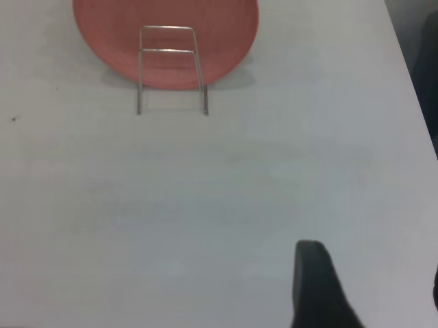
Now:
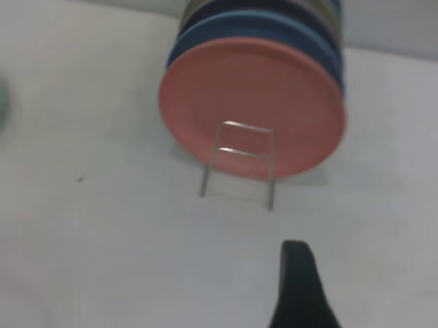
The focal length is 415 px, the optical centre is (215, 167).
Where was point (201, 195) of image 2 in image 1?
[137, 113]
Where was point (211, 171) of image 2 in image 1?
[144, 90]
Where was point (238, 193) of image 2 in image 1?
[174, 106]
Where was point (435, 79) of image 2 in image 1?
out of view
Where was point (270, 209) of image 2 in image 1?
[206, 114]
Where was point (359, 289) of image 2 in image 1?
[297, 165]
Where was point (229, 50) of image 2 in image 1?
out of view
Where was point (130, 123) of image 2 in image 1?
[53, 60]
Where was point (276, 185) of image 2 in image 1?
[208, 91]
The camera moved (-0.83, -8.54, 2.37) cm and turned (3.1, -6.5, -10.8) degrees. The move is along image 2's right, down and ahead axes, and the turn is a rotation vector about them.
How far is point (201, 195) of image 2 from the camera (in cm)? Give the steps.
Match in image 1: (137, 113)
Lens distortion: small
Corrected for the turn = (137, 113) rotated by (-3.1, 6.5, 10.8) degrees = (194, 127)
Disparity in y = 127 - 195 = -68 px
Pixels from centre = 127 - 167 = -40 px
Depth = (focal length * move down - pixels from centre * move ahead) / disparity = (415 * (-8.54) - (-40) * 2.37) / (-68) = (-3544.1 - (-94.8)) / (-68) = -3449.3 / (-68) = 50.7 cm
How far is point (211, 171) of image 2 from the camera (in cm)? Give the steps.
Match in image 1: (144, 90)
Lens distortion: small
Corrected for the turn = (144, 90) rotated by (-3.1, 6.5, 10.8) degrees = (205, 106)
Disparity in y = 106 - 171 = -65 px
Pixels from centre = 106 - 167 = -61 px
Depth = (focal length * move down - pixels from centre * move ahead) / disparity = (415 * (-8.54) - (-61) * 2.37) / (-65) = (-3544.1 - (-144.57)) / (-65) = -3399.53 / (-65) = 52.3 cm
